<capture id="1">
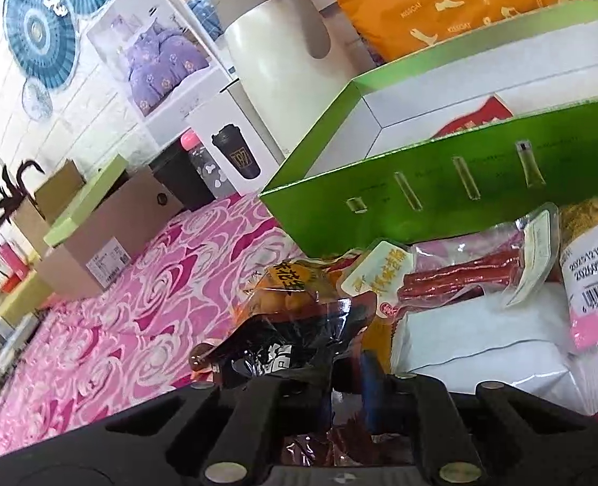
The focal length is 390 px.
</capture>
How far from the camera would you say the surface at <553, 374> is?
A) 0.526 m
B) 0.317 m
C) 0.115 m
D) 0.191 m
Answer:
C
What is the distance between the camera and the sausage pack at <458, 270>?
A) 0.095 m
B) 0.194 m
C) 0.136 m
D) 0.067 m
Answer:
B
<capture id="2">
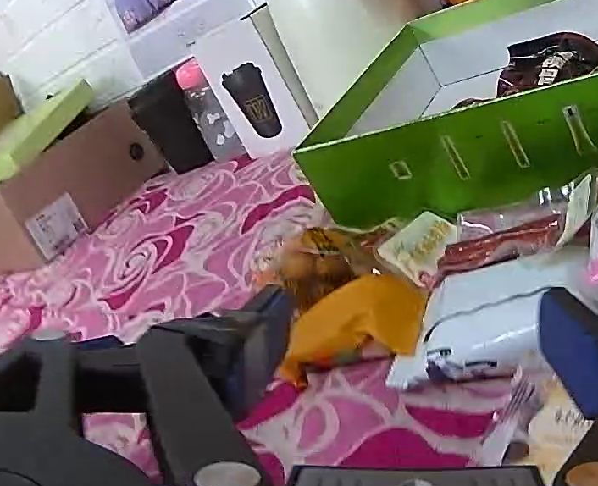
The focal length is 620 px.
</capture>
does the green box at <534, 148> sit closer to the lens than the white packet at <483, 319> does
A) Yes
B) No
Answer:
B
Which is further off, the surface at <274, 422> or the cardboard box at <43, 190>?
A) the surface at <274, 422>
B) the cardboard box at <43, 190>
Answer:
B
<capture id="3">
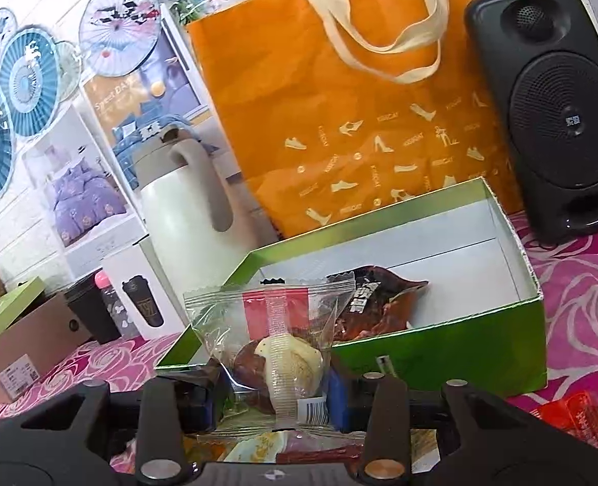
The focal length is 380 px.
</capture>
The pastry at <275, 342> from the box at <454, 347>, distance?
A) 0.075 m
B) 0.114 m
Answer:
B
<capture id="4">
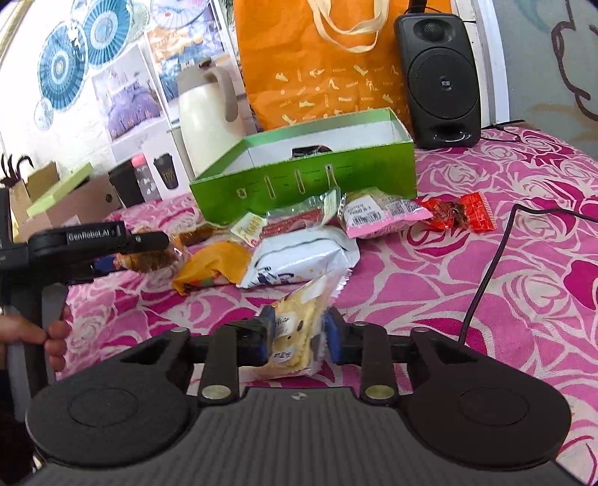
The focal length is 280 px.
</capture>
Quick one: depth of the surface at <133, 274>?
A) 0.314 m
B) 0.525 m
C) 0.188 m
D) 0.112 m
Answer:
A
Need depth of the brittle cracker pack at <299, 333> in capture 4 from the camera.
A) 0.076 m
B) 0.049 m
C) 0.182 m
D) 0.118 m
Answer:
D
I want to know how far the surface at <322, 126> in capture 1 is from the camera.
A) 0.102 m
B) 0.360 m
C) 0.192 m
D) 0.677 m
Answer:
B
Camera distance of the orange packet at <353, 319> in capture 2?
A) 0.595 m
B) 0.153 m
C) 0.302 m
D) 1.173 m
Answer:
C
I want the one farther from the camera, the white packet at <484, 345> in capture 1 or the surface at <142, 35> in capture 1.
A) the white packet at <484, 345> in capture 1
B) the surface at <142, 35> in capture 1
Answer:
B
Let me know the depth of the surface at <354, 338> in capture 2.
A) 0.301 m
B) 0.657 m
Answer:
A
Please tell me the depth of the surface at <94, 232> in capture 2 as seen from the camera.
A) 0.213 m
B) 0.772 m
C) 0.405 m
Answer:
B
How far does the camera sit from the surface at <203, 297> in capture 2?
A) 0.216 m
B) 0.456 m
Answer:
B
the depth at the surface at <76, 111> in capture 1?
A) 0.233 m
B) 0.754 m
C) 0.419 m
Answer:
B
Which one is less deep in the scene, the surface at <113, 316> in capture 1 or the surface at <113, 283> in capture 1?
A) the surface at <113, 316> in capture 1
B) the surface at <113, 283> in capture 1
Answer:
A
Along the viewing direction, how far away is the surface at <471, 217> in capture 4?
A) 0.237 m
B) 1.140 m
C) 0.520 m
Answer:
A
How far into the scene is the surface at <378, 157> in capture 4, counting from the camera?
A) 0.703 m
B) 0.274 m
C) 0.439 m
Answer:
B
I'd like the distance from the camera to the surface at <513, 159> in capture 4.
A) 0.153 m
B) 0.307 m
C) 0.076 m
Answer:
B
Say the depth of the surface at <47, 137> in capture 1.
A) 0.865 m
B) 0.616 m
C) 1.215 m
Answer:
A
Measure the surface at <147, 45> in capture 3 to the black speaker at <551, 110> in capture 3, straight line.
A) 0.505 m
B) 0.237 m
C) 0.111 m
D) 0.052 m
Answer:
A
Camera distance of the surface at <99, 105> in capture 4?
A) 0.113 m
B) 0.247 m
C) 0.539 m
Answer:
C
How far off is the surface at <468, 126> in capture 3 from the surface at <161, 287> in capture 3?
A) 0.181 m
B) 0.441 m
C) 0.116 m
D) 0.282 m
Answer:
B
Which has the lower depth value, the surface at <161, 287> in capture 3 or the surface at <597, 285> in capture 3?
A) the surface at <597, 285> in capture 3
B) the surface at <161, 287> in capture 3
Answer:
A
